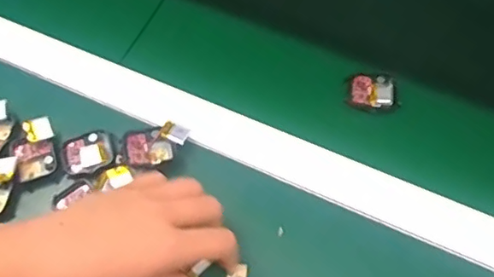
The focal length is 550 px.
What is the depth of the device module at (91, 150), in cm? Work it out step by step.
Opposite edges: (61, 153), (114, 153)
Real size ≈ 4.6 cm
Apparent size = 114 - 61 = 53 px
Distance from the camera = focal length * real size / apparent size = 550 * 4.6 / 53 = 47.7 cm
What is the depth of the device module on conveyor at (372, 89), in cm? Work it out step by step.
Opposite edges: (347, 91), (396, 91)
Real size ≈ 4.4 cm
Apparent size = 396 - 347 = 49 px
Distance from the camera = focal length * real size / apparent size = 550 * 4.4 / 49 = 49.4 cm
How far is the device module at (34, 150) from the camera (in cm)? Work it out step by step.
Opposite edges: (34, 117), (34, 181)
Real size ≈ 5.4 cm
Apparent size = 181 - 117 = 64 px
Distance from the camera = focal length * real size / apparent size = 550 * 5.4 / 64 = 46.4 cm
